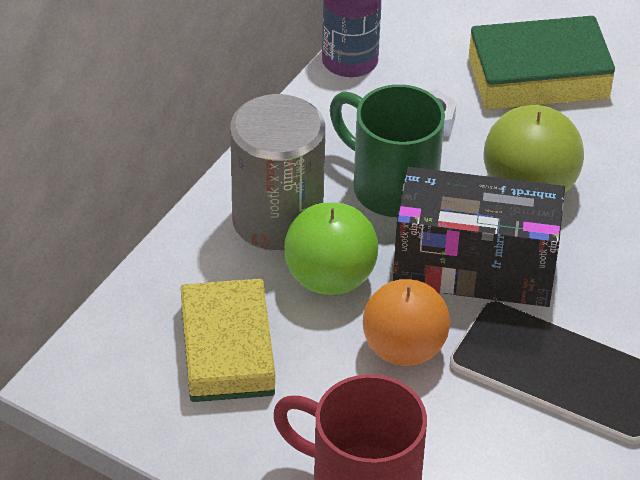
Operator: Estimate how far from the lens the box at <479, 235> is.
Robot: 1.51 m
Operator: What's the distance from my viewpoint to the mug at <387, 157>?
Robot: 1.58 m
Operator: What's the distance to the spot at <398, 418> from the camera position?
Robot: 1.42 m
